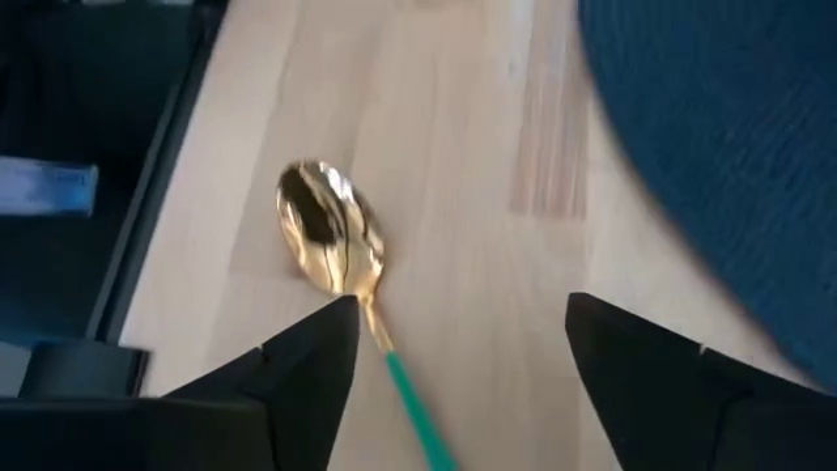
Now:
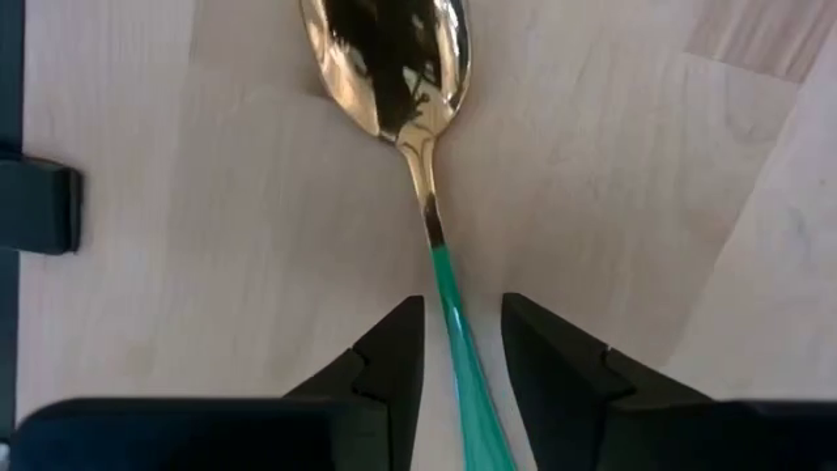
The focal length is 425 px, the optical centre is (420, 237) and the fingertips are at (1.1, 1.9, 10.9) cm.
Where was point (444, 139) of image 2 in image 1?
[379, 288]
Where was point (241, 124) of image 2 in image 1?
[254, 304]
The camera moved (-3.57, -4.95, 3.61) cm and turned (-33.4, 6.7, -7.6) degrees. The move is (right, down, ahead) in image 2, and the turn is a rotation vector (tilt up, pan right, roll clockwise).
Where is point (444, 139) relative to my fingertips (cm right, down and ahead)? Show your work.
In image 1: (379, 288)
Lens distortion: small
Without the rotation = (379, 288) rotated by (33.4, -6.7, 7.6) degrees = (330, 12)
Disparity in y = 12 - 139 = -127 px
Pixels from centre = 12 - 237 = -225 px
Depth = (focal length · move down - pixels from centre · move ahead) / disparity = (425 · (-4.95) - (-225) · 3.61) / (-127) = (-2103.75 - (-812.25)) / (-127) = -1291.5 / (-127) = 10.2 cm
Right of the camera = (x - centre x) · depth / focal length = (444 - 420) · 10.2 / 425 = 0.6 cm
Down from the camera = (y - centre y) · depth / focal length = (139 - 237) · 10.2 / 425 = -2.4 cm
From the fingertips = (right, down, depth) - fingertips = (0.6, -2.4, 10.2) - (1.1, 1.9, 10.9) = (-0.5, -4.3, -0.7) cm
Between the fingers? no
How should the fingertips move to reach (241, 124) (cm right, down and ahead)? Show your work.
In image 1: (254, 304)
Lens distortion: small
Without the rotation = (254, 304) rotated by (33.4, -6.7, 7.6) degrees = (181, 8)
Disparity in y = 8 - 124 = -116 px
Pixels from centre = 8 - 237 = -229 px
Depth = (focal length · move down - pixels from centre · move ahead) / disparity = (425 · (-4.95) - (-229) · 3.61) / (-116) = (-2103.75 - (-826.69)) / (-116) = -1277.06 / (-116) = 11.0 cm
Right of the camera = (x - centre x) · depth / focal length = (241 - 420) · 11.0 / 425 = -4.6 cm
Down from the camera = (y - centre y) · depth / focal length = (124 - 237) · 11.0 / 425 = -2.9 cm
From the fingertips = (right, down, depth) - fingertips = (-4.6, -2.9, 11.0) - (1.1, 1.9, 10.9) = (-5.7, -4.8, 0.1) cm
Between the fingers? no
